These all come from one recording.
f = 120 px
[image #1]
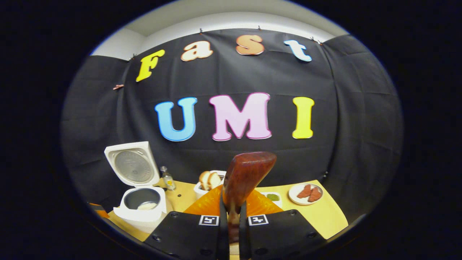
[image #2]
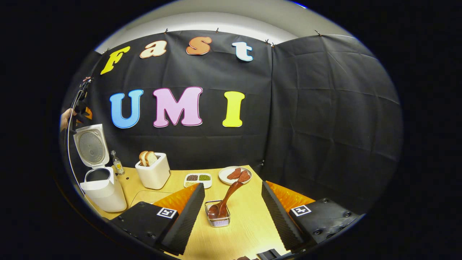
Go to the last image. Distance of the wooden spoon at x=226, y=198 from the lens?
0.322 m
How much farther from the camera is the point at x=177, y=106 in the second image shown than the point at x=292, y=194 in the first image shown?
0.248 m
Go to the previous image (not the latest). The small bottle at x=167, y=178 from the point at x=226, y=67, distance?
0.857 m
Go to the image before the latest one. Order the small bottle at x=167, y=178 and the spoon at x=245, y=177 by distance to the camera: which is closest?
the spoon
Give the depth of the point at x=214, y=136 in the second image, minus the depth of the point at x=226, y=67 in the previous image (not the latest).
0.226 m
